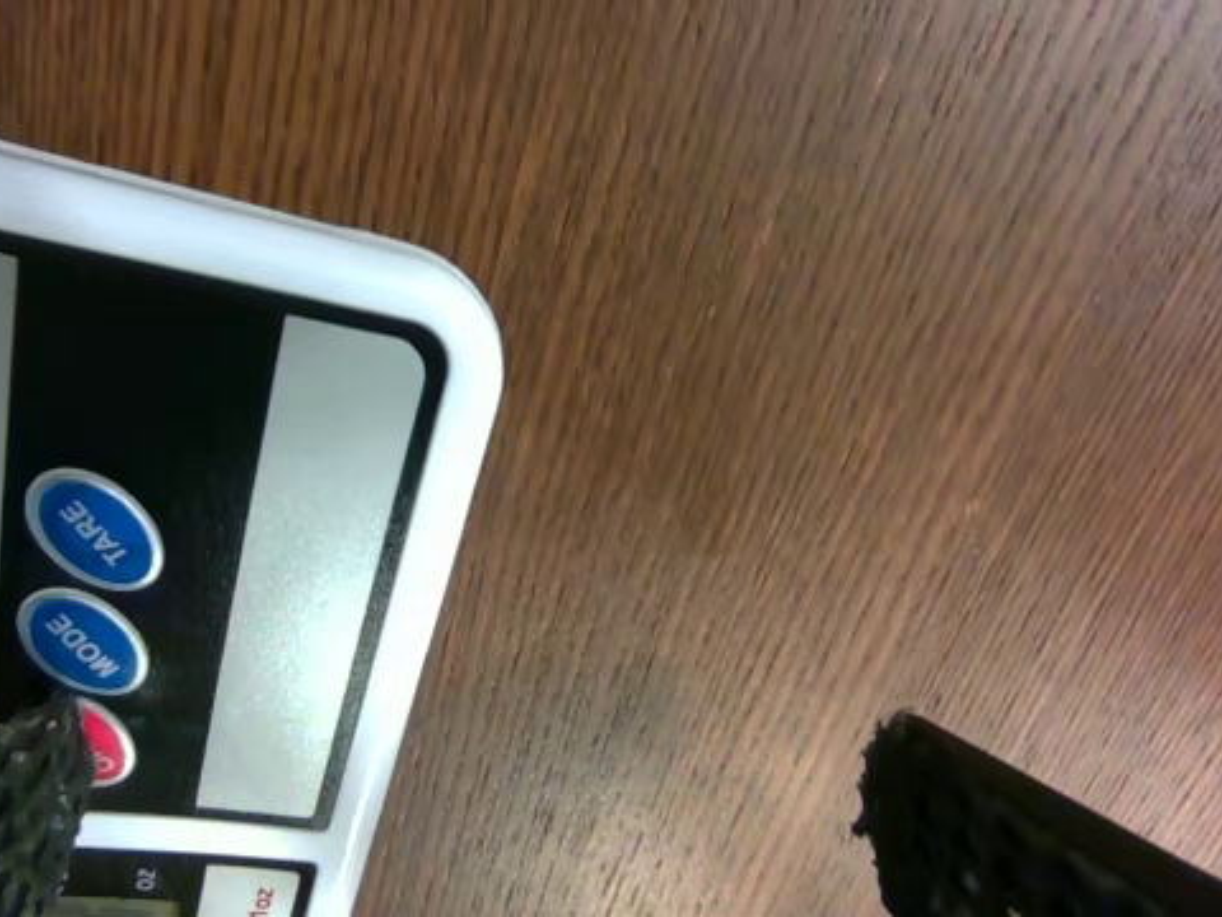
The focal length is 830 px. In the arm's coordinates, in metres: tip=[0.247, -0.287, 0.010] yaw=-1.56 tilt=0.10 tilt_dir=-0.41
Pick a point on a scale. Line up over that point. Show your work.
Scale: at (87, 398)
Where the gripper would land: (480, 643)
Offset right in the picture ≈ -0.039 m
Offset up in the picture ≈ 0.042 m
Picture right, in the arm's axes = (cos(yaw), sin(yaw)) = (cos(-1.56), sin(-1.56)) = (0.011, -1.000)
Picture up, in the arm's axes = (-sin(yaw), cos(yaw)) = (1.000, 0.011)
Move = offset right · picture right + offset up · picture up = -0.039 · (0.011, -1.000) + 0.042 · (1.000, 0.011) = (0.042, 0.039) m
Goal = tip + move = (0.247, -0.287) + (0.042, 0.039) = (0.289, -0.248) m
Distance to move = √(0.042² + 0.039²) = 0.057 m
Lined up before moving (within 0.02 m)? 0.057 ≥ 0.02, so no
